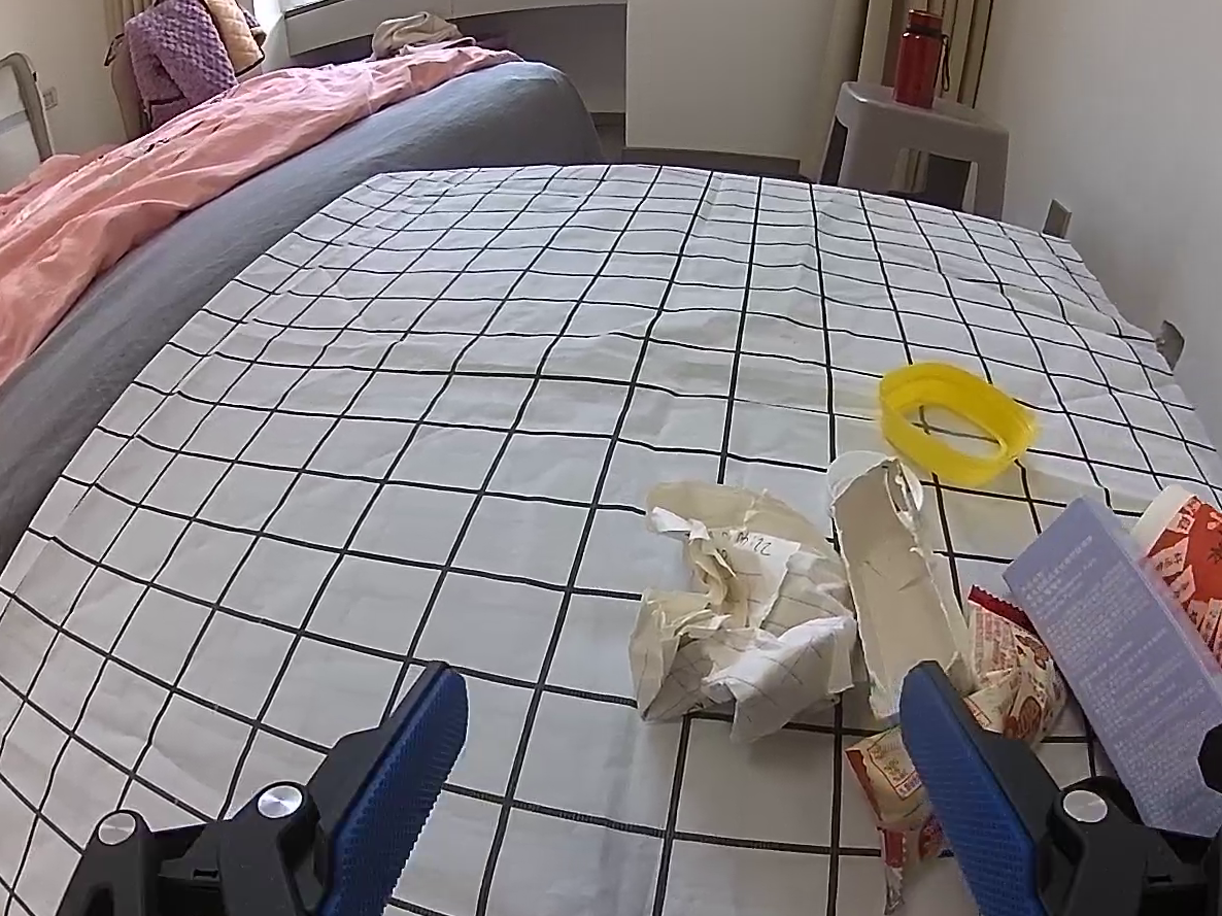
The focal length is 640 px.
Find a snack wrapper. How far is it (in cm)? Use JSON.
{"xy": [912, 837], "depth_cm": 13.5}
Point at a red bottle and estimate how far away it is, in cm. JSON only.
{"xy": [923, 46], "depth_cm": 79.7}
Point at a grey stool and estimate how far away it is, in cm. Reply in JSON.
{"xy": [877, 126], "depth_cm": 84.3}
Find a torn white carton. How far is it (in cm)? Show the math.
Location: (734, 637)
Edges: (641, 602), (855, 628)
Span in the image = sqrt((855 - 641)^2 + (628 - 602)^2) = 216 px
True span ≈ 5.8 cm
Distance = focal length * true span / span in the image = 640 * 5.8 / 216 = 17.2 cm
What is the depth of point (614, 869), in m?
0.15
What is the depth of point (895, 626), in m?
0.17
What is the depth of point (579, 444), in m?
0.26
